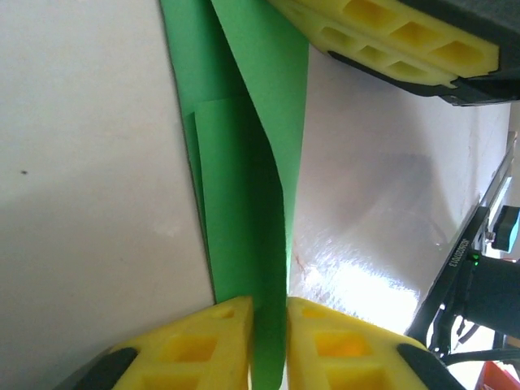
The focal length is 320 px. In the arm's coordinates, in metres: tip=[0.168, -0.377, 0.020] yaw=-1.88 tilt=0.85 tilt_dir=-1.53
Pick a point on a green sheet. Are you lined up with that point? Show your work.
Green sheet: at (242, 91)
Spot straight below the gripper: (265, 313)
Gap right in the picture ≈ -0.003 m
Gap up in the picture ≈ 0.062 m
Picture right, in the arm's axes = (cos(yaw), sin(yaw)) = (cos(-1.88), sin(-1.88)) = (-0.304, -0.953)
Picture up, in the arm's axes = (-sin(yaw), cos(yaw)) = (0.953, -0.304)
Move = gap right * picture right + gap up * picture up = -0.003 * (-0.304, -0.953) + 0.062 * (0.953, -0.304) = (0.060, -0.016) m
New position = tip + move = (0.168, -0.377) + (0.060, -0.016) = (0.228, -0.393) m
Distance to move = sqrt(0.060^2 + (-0.016)^2) = 0.062 m
Lined up (within 0.02 m)? 0.062 >= 0.02, so no
